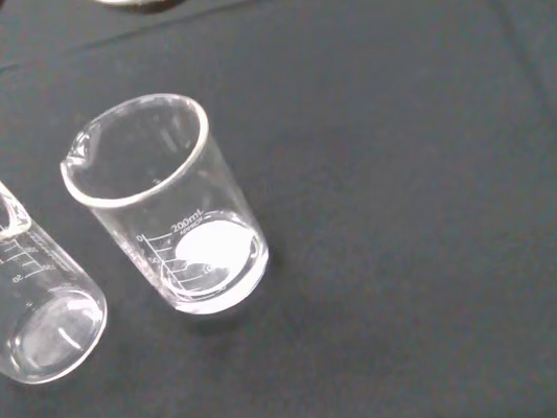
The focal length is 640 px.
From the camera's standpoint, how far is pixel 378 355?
290 mm

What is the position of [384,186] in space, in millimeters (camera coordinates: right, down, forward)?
(58, -12, 351)

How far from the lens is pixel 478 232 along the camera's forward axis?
0.316 meters

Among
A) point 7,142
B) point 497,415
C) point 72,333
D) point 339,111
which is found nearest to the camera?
point 497,415

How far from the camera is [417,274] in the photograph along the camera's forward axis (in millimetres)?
310

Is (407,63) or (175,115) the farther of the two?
(407,63)

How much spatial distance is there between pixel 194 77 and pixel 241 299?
0.653ft

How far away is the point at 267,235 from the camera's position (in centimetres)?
35.2

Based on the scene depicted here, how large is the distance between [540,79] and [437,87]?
0.058 metres

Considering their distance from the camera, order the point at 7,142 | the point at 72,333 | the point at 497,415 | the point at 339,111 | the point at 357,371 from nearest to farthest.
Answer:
the point at 497,415, the point at 357,371, the point at 72,333, the point at 339,111, the point at 7,142

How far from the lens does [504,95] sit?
36.8 cm

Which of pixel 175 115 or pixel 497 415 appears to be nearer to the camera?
pixel 497 415

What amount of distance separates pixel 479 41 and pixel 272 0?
0.171m

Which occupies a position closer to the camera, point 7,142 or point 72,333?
point 72,333

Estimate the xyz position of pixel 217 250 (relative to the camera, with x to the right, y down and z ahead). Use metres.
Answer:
(-0.029, 0.020, 0.301)

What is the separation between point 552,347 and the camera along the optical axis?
0.270 m

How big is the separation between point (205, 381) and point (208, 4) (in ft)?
1.072

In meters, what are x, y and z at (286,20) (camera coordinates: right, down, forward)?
(0.006, -0.140, 0.476)

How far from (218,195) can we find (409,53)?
19.5 centimetres

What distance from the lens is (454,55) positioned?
1.317 ft

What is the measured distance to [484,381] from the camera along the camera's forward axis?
269 millimetres

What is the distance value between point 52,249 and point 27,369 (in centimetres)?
6.6

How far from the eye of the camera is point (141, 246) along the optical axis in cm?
28.6
